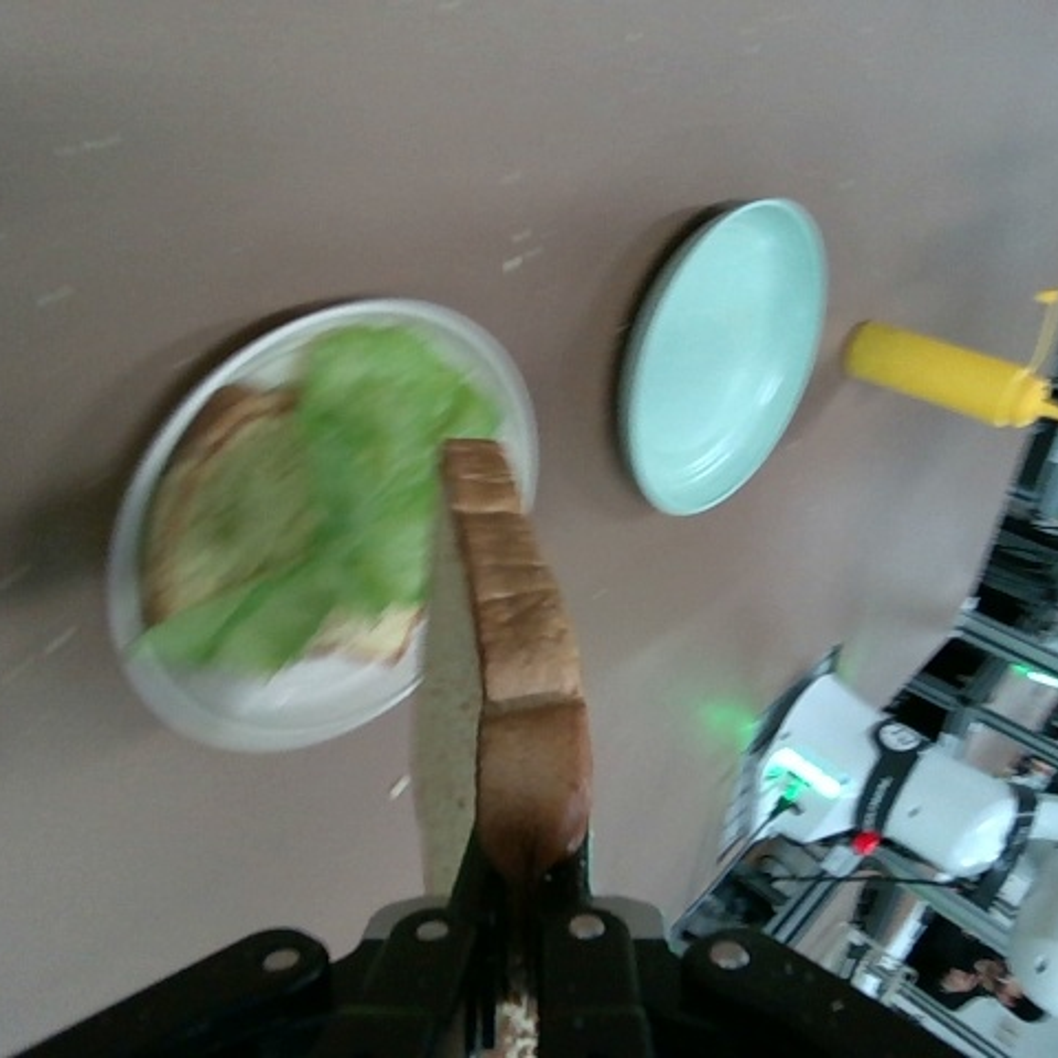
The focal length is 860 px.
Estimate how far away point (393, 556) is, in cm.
38.0
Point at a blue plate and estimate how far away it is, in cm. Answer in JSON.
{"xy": [724, 336], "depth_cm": 56.3}
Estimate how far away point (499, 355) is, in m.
0.414
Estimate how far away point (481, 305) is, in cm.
40.4
